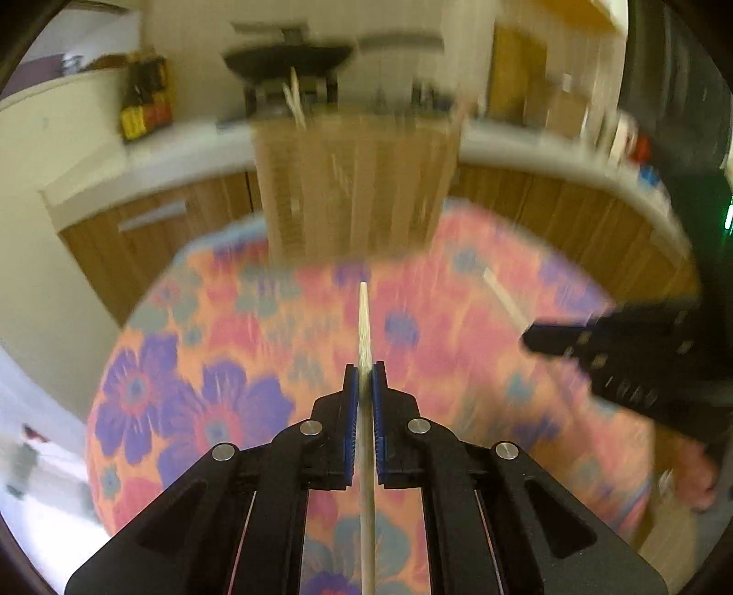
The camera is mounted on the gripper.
(1) Need depth of the spot at pixel (321, 287) from the camera.
Solution: Approx. 27.2 cm.
(2) How far is the spot at pixel (363, 265) from where the picture was taken?
Solution: Approx. 29.9 cm.
(3) Figure out the depth difference between the spot at pixel (574, 153) and the closer spot at pixel (211, 186)
Solution: Approx. 19.0 cm.
